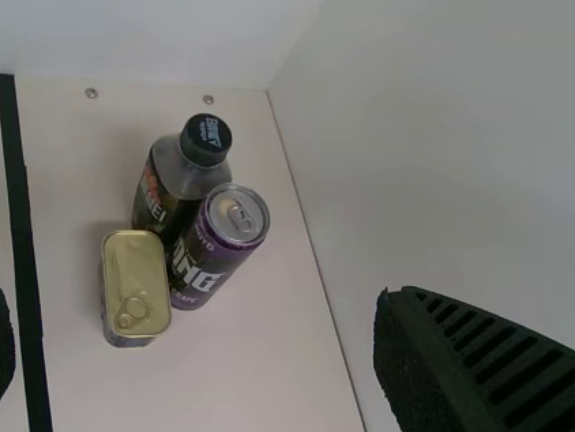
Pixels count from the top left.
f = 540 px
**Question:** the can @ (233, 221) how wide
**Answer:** 4.9 cm

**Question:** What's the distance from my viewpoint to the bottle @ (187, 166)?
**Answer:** 43.3 cm

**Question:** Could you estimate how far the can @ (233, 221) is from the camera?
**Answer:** 41.3 cm

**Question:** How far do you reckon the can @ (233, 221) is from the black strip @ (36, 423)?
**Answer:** 23.5 cm

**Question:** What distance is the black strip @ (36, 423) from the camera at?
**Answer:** 44.4 cm

